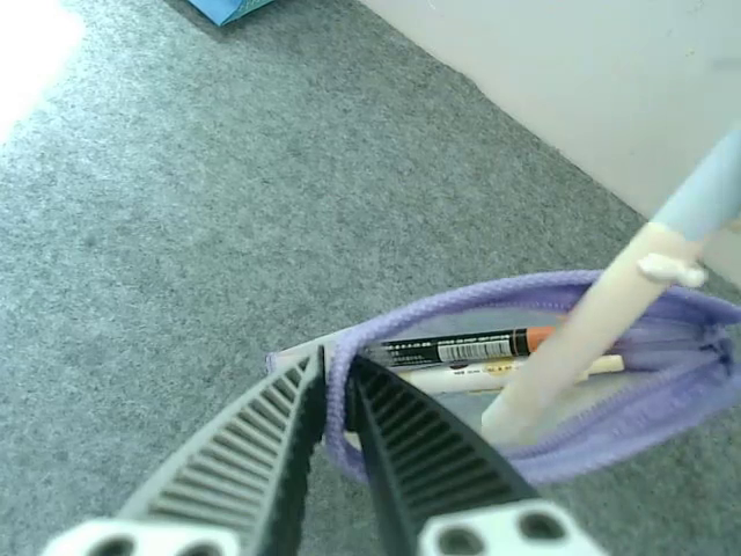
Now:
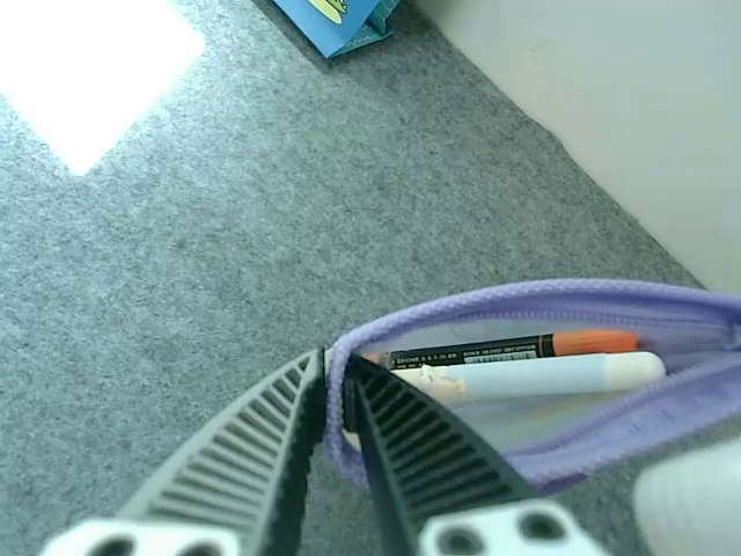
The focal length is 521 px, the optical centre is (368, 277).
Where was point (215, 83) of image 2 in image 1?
[102, 68]
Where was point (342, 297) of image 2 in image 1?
[270, 270]
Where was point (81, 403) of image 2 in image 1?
[6, 422]
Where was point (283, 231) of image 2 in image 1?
[198, 212]
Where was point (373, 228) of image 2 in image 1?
[293, 196]
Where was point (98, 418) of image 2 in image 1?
[28, 435]
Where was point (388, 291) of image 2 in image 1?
[317, 257]
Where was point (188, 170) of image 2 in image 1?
[85, 164]
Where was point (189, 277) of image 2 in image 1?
[104, 275]
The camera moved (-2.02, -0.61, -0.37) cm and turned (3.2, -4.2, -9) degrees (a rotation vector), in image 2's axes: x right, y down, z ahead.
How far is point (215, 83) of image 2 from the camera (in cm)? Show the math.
Same point in image 1: (102, 68)
Lens distortion: small
Corrected for the turn = (102, 68) rotated by (-3.2, 4.2, 9) degrees = (185, 73)
Shift in x = 185 - 215 = -30 px
Pixels from centre = 185 - 368 = -183 px
Depth = (focal length * move right - pixels from centre * move ahead) / shift = (521 * (-2.02) - (-183) * (-0.37)) / (-30) = (-1052.42 - 67.71) / (-30) = -1120.13 / (-30) = 37.3 cm
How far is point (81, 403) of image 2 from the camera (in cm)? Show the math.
Same point in image 1: (6, 422)
Lens distortion: small
Corrected for the turn = (6, 422) rotated by (-3.2, 4.2, 9) degrees = (36, 392)
Shift in x = 36 - 81 = -45 px
Pixels from centre = 36 - 368 = -332 px
Depth = (focal length * move right - pixels from centre * move ahead) / shift = (521 * (-2.02) - (-332) * (-0.37)) / (-45) = (-1052.42 - 122.84) / (-45) = -1175.26 / (-45) = 26.1 cm
